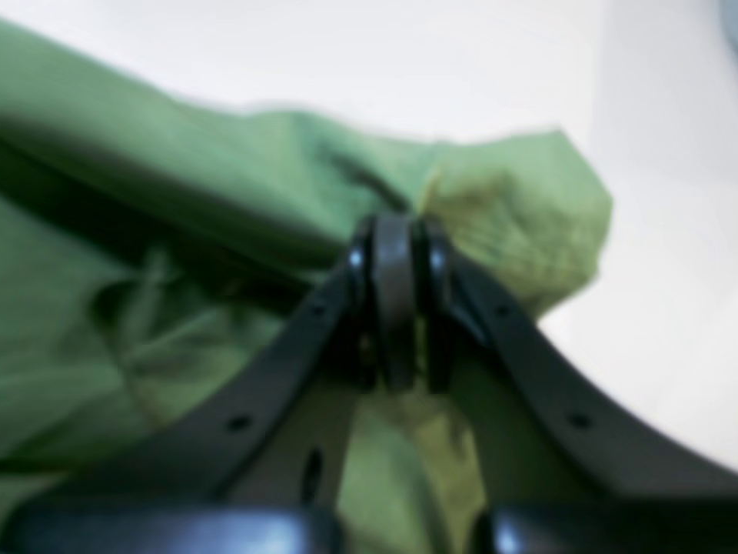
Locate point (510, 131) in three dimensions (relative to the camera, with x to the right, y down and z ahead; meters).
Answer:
(0.089, -0.091, 0.256)

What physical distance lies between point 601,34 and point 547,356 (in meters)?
0.341

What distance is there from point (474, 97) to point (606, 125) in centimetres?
10.3

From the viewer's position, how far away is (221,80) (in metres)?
0.219

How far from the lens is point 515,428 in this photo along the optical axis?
0.065 meters

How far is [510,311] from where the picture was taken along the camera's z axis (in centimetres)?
8.1

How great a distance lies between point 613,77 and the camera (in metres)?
0.293

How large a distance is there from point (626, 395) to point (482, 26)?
0.250m

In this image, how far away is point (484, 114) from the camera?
0.255m

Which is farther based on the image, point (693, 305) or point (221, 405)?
point (693, 305)

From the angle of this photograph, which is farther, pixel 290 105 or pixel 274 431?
pixel 290 105

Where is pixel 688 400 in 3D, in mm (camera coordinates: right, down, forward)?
(193, 74, 233)

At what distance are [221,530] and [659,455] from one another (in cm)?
5.0

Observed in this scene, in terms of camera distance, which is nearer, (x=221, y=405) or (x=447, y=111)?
(x=221, y=405)

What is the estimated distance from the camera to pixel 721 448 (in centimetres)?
22.9

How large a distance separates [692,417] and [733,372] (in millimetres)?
50

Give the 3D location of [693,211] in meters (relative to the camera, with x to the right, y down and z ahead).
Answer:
(0.232, -0.047, 0.277)

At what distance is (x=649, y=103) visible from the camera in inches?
11.63

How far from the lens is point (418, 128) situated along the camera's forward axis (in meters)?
0.240

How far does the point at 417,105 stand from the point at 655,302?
0.191 meters

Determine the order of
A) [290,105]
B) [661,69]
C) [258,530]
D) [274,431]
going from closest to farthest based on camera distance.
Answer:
[258,530] → [274,431] → [290,105] → [661,69]

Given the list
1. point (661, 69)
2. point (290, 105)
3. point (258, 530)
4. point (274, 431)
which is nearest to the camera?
point (258, 530)

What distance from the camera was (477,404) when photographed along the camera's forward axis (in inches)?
3.29
